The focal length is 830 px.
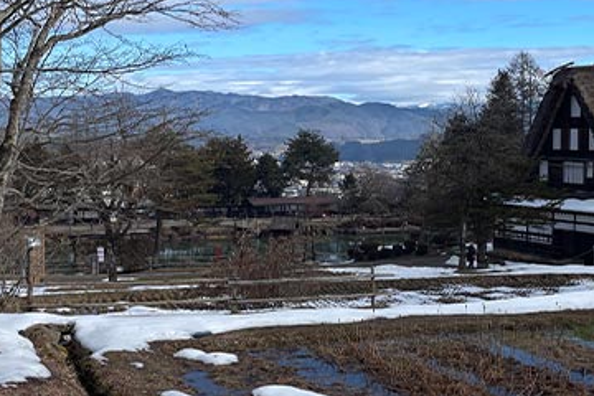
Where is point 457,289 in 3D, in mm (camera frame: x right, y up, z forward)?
(4582, -2608, 23234)

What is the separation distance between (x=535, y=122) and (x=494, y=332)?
2397cm

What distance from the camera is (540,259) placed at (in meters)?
36.8

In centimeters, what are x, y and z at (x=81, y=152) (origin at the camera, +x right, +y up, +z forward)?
(-294, 63, 1174)

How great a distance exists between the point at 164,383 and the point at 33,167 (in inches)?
150

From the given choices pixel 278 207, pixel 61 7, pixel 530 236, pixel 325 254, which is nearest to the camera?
pixel 61 7

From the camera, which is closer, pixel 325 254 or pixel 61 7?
pixel 61 7

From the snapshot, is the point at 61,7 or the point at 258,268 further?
the point at 258,268

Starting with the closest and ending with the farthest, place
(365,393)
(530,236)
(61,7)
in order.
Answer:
(61,7) < (365,393) < (530,236)

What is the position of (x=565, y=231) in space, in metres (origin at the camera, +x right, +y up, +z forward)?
(11.82, -1.50, 35.55)

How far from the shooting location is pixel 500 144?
106 ft

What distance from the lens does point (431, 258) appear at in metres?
41.3

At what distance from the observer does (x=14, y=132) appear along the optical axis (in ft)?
33.4

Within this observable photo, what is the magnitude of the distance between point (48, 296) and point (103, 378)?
419 inches

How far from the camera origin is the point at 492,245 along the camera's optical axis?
40.7 m

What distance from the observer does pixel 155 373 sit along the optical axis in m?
13.0

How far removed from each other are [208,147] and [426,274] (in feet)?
69.0

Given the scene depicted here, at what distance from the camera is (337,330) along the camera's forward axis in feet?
53.7

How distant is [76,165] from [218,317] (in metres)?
6.56

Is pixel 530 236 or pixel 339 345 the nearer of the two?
pixel 339 345

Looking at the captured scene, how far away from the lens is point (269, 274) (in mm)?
22994

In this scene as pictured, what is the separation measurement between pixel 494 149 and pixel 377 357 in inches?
764

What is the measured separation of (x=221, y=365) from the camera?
13.9 meters
